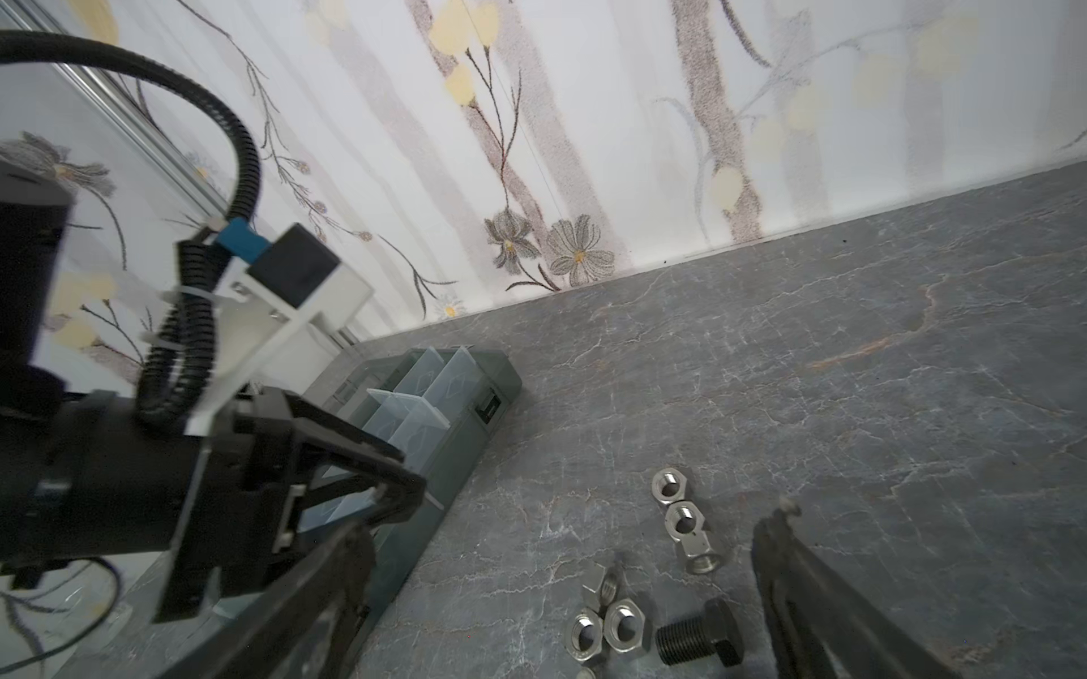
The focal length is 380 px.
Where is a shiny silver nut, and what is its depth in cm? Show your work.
Pixel: (628, 632)
Opposite edges: (607, 642), (646, 619)
Size in the image = sqrt((646 - 607)^2 + (642 - 619)^2) = 45 px
True size: about 2.5 cm
Distance = focal length * true size / size in the image = 380 * 2.5 / 45 = 21.1 cm
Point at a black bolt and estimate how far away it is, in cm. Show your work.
Pixel: (704, 635)
Opposite edges: (658, 654), (738, 627)
Size in the image = sqrt((738 - 658)^2 + (654 - 627)^2) = 84 px
True size: about 4.3 cm
Distance = focal length * true size / size in the image = 380 * 4.3 / 84 = 19.5 cm
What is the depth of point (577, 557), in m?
0.27
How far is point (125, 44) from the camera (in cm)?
53.8
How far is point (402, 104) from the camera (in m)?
0.48
